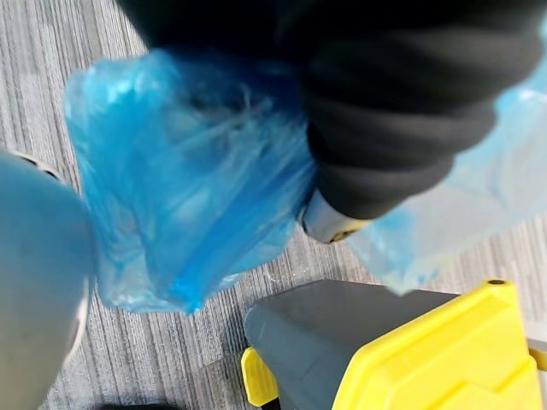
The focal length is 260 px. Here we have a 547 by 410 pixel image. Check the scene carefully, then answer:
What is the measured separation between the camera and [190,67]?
85 mm

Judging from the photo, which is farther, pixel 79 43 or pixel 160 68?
pixel 79 43

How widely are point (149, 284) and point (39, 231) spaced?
84 millimetres

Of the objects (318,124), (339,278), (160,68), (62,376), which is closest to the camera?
(318,124)

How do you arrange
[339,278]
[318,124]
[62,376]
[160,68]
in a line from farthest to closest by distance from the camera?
1. [339,278]
2. [62,376]
3. [160,68]
4. [318,124]

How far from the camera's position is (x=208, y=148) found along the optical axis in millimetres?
95

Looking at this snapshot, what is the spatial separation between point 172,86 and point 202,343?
565 millimetres

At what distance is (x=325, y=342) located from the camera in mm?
311

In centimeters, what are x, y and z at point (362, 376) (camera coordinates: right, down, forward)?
(7.7, 15.5, 24.5)

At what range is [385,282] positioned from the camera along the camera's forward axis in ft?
0.513

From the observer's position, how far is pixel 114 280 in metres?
0.118

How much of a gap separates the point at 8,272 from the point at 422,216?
18.1 cm

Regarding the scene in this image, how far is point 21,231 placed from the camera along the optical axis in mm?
140

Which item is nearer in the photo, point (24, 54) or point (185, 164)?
point (185, 164)

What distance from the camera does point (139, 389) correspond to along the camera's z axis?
484 millimetres

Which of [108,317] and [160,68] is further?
[108,317]

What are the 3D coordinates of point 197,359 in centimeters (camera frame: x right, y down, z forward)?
(-17.1, 30.2, 53.4)

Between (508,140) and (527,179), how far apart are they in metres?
0.034

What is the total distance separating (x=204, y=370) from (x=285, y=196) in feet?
1.866

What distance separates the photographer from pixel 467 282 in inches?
38.60

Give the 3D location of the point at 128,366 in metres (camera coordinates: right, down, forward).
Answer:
(-0.282, 0.286, 0.480)

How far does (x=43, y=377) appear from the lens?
10.5 cm

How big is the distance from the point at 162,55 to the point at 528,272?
170.6 centimetres
